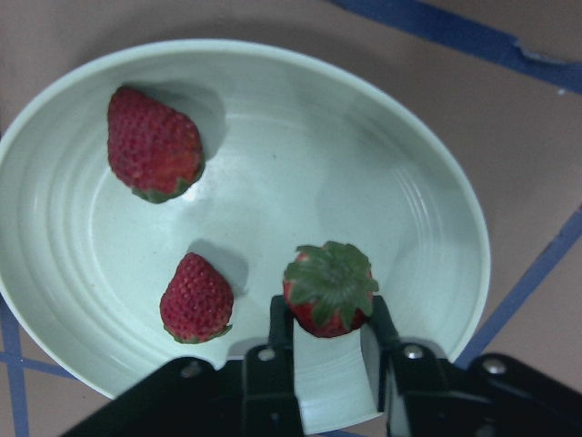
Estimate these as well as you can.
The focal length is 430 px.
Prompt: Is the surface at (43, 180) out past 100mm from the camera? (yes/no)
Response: yes

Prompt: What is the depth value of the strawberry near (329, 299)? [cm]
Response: 12.9cm

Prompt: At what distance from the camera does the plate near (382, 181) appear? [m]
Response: 0.157m

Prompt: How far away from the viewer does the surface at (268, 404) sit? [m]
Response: 0.084m

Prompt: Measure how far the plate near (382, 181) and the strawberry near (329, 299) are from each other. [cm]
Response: 5.2cm

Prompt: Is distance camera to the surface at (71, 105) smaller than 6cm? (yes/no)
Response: no

